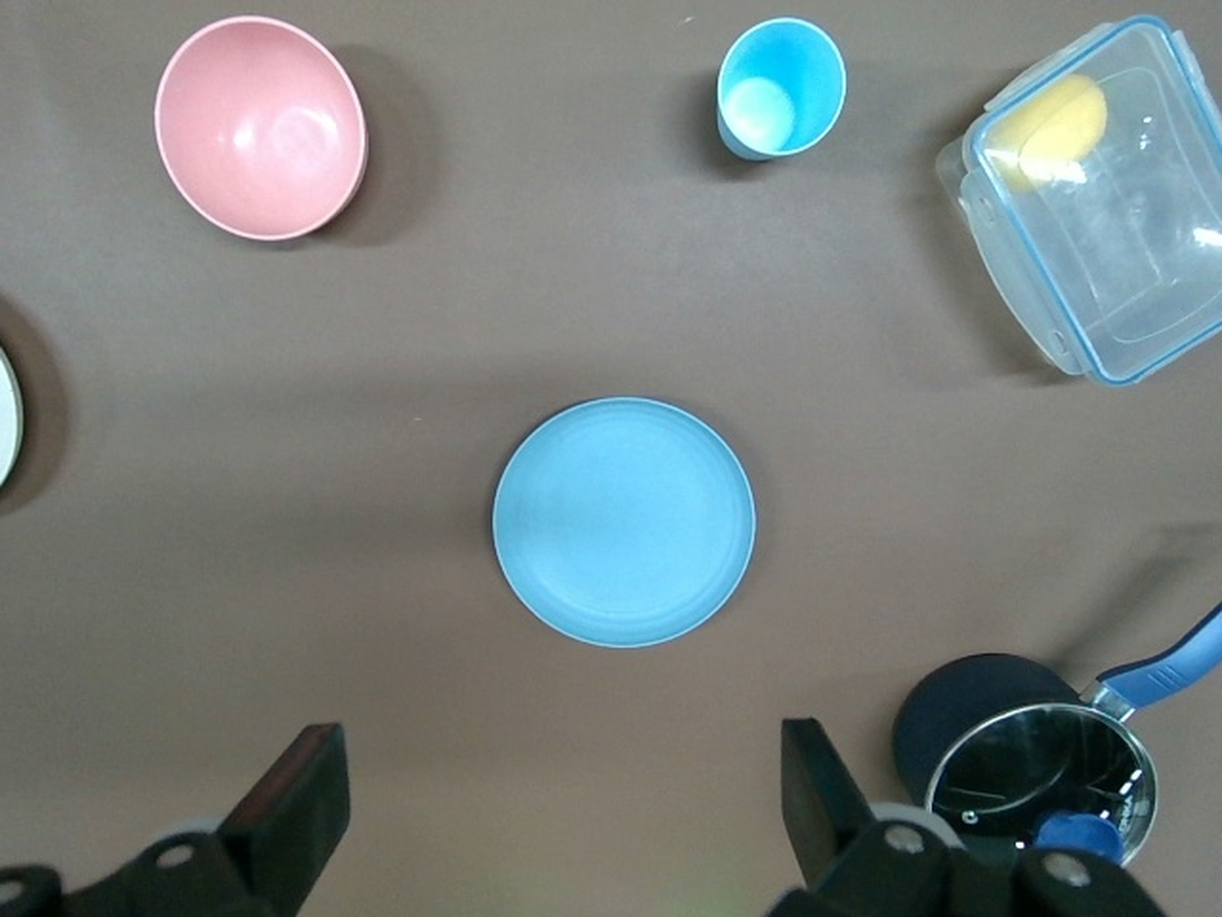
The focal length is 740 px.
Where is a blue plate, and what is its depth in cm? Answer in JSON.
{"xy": [625, 507], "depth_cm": 58.6}
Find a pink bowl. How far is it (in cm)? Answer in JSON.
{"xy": [260, 123], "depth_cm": 51.1}
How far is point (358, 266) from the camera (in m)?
0.549
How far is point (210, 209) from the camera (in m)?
0.491
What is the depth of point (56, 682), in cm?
62.7
